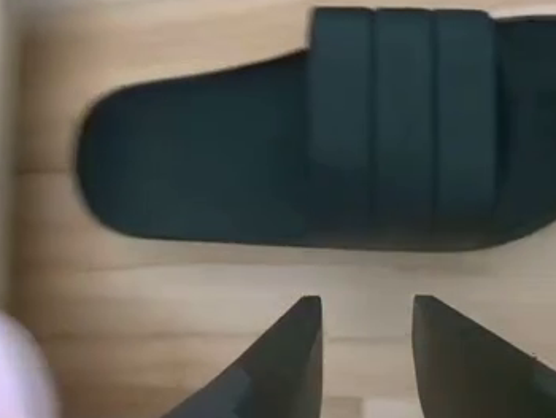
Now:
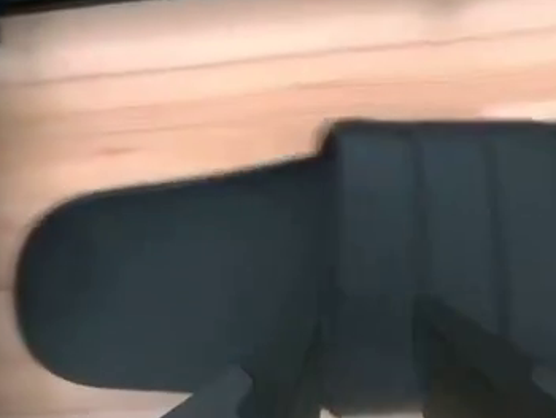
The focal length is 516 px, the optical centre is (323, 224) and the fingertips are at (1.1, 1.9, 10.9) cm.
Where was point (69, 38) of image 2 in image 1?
out of view
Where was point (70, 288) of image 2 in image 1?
[117, 160]
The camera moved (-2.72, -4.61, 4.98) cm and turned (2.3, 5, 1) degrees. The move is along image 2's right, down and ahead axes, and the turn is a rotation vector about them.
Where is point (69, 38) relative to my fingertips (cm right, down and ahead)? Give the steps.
In image 1: out of view, so can't triangulate
Depth ~ 23.9 cm
Right of the camera ~ -11.9 cm
Down from the camera ~ -8.7 cm
Offset = (right, down, depth) - fingertips = (-11.9, -8.7, 23.9) - (1.1, 1.9, 10.9) = (-13.0, -10.6, 13.0) cm
Between the fingers? no
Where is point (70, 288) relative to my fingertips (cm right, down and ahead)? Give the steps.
In image 1: (117, 160)
Lens distortion: small
With the camera's turn undone = (117, 160) rotated by (-2.3, -5, -1) degrees = (63, 183)
Parallax in y = 183 - 288 = -105 px
Pixels from centre = 183 - 224 = -41 px
Depth = (focal length * move down - pixels from centre * move ahead) / parallax = (516 * (-4.61) - (-41) * 4.98) / (-105) = (-2378.76 - (-204.18)) / (-105) = -2174.58 / (-105) = 20.7 cm
Right of the camera = (x - centre x) * depth / focal length = (70 - 323) * 20.7 / 516 = -10.1 cm
Down from the camera = (y - centre y) * depth / focal length = (288 - 224) * 20.7 / 516 = 2.6 cm
Offset = (right, down, depth) - fingertips = (-10.1, 2.6, 20.7) - (1.1, 1.9, 10.9) = (-11.2, 0.7, 9.8) cm
Between the fingers? no
